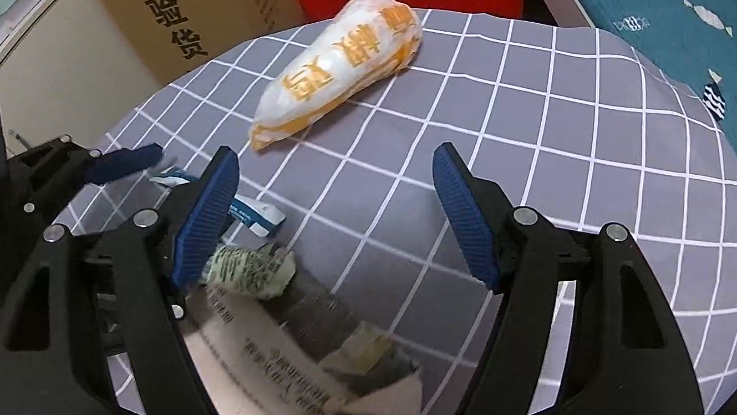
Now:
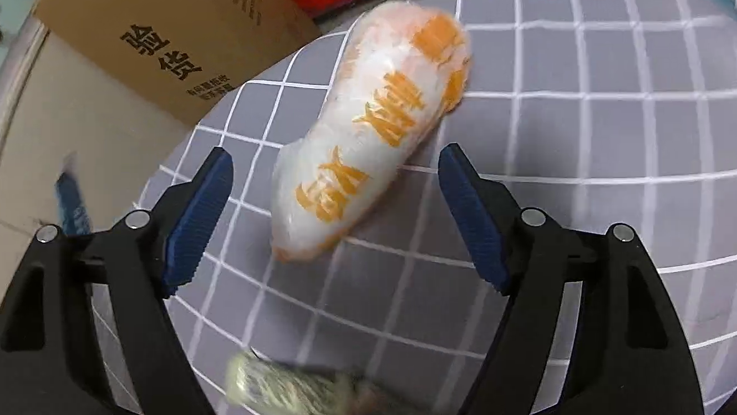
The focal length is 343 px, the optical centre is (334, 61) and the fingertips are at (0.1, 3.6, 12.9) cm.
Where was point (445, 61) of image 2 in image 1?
[399, 31]
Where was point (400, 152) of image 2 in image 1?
[356, 72]
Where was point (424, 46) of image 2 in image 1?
[387, 17]
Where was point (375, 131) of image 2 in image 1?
[343, 53]
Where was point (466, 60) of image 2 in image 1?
[415, 38]
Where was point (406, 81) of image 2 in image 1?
[370, 32]
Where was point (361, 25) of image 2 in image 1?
[351, 1]
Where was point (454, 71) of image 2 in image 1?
[405, 42]
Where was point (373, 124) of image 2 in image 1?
[343, 48]
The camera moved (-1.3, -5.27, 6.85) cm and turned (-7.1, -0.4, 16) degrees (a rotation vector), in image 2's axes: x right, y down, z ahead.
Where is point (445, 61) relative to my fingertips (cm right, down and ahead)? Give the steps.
Match in image 1: (399, 31)
Lens distortion: small
Corrected for the turn = (399, 31) rotated by (7.1, 0.4, -16) degrees = (386, -30)
Shift in y = -30 - 61 = -91 px
Pixels from centre = -30 - 61 = -91 px
Depth = (focal length × move down - pixels from centre × move ahead) / shift = (343 × (-5.27) - (-91) × 6.85) / (-91) = (-1807.61 - (-623.35)) / (-91) = -1184.26 / (-91) = 13.0 cm
Right of the camera ≈ 4.4 cm
Down from the camera ≈ 0.0 cm
Offset = (right, down, depth) - fingertips = (4.4, 0.0, 13.0) - (0.1, 3.6, 12.9) = (4.3, -3.6, 0.1) cm
If I closed now, would that point be between the fingertips? no
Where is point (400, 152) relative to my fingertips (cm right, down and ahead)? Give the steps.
Match in image 1: (356, 72)
Lens distortion: small
Corrected for the turn = (356, 72) rotated by (7.1, 0.4, -16) degrees = (355, 23)
Shift in y = 23 - 152 = -129 px
Pixels from centre = 23 - 61 = -38 px
Depth = (focal length × move down - pixels from centre × move ahead) / shift = (343 × (-5.27) - (-38) × 6.85) / (-129) = (-1807.61 - (-260.3)) / (-129) = -1547.31 / (-129) = 12.0 cm
Right of the camera = (x - centre x) × depth / focal length = (400 - 334) × 12.0 / 343 = 2.3 cm
Down from the camera = (y - centre y) × depth / focal length = (152 - 61) × 12.0 / 343 = 3.2 cm
Offset = (right, down, depth) - fingertips = (2.3, 3.2, 12.0) - (0.1, 3.6, 12.9) = (2.2, -0.4, -0.9) cm
If I closed now, would that point be between the fingertips? maybe
